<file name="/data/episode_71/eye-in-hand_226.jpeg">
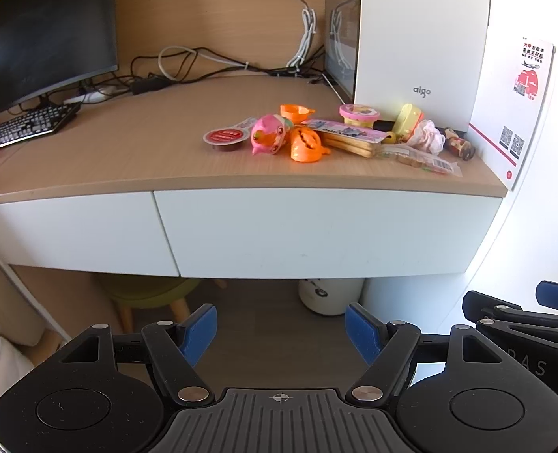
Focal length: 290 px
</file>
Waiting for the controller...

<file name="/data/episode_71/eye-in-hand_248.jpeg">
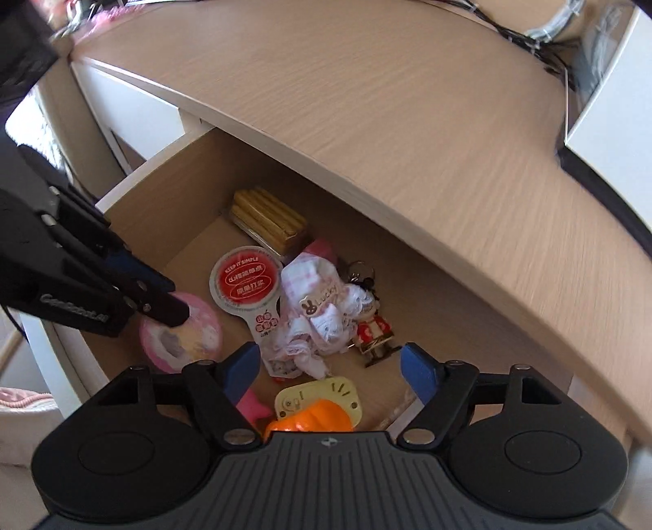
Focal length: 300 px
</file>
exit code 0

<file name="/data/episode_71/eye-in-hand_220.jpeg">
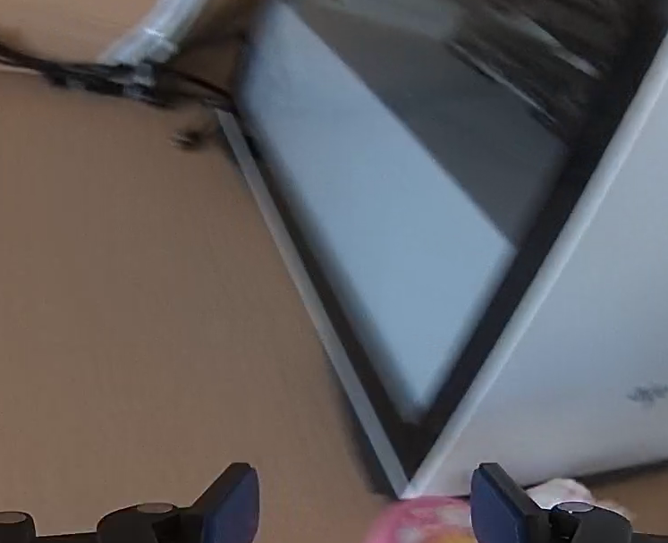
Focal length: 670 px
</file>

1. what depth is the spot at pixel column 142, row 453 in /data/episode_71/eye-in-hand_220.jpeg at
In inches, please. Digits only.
10.5
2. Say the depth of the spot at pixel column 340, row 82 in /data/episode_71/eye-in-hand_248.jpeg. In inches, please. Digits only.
7.6
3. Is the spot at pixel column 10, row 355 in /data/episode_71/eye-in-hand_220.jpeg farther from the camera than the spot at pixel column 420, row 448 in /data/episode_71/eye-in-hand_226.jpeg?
Yep.
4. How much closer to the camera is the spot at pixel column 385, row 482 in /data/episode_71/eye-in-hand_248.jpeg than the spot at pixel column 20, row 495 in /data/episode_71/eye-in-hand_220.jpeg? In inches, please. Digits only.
7.2
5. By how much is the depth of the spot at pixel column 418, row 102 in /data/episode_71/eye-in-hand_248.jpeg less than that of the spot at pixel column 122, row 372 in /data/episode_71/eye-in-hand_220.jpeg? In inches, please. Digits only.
4.3
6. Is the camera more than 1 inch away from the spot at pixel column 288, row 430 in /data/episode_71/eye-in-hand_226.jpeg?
Yep.
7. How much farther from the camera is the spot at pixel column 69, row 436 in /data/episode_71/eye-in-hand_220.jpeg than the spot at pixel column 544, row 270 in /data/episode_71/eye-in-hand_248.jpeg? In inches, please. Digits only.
5.1
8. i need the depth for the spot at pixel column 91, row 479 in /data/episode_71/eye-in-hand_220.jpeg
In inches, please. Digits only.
9.7
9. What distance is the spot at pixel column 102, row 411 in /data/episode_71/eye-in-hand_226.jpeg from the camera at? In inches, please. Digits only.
1.8
